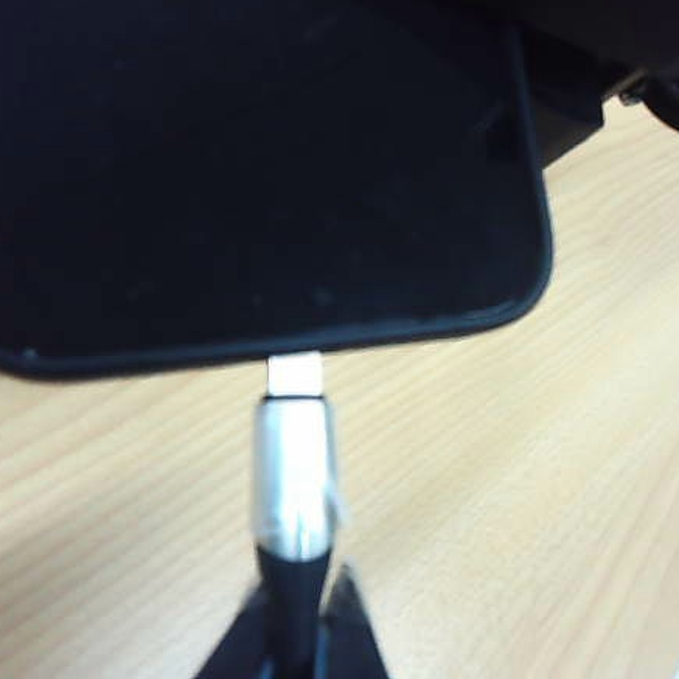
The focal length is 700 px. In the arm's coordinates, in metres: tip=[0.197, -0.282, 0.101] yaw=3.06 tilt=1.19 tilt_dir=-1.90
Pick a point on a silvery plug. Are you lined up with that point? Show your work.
Silvery plug: pixel (297, 470)
Where the gripper would land, going straight down: (137, 663)
Gap right in the picture ≈ -0.011 m (measured parallel to the ground, though from here the point appears right of the landing spot)
Gap up in the picture ≈ 0.009 m
Picture right, in the arm's axes = (cos(yaw), sin(yaw)) = (cos(3.06), sin(3.06)) = (-0.997, 0.082)
Picture up, in the arm's axes = (-sin(yaw), cos(yaw)) = (-0.082, -0.997)
Move = gap right × picture right + gap up × picture up = -0.011 × (-0.997, 0.082) + 0.009 × (-0.082, -0.997) = (0.010, -0.010) m
Goal = tip + move = (0.197, -0.282) + (0.010, -0.010) = (0.207, -0.292) m
Distance to move = √(0.010² + (-0.010)²) = 0.014 m
Lined up (within 0.02 m)? 0.014 < 0.02, so yes
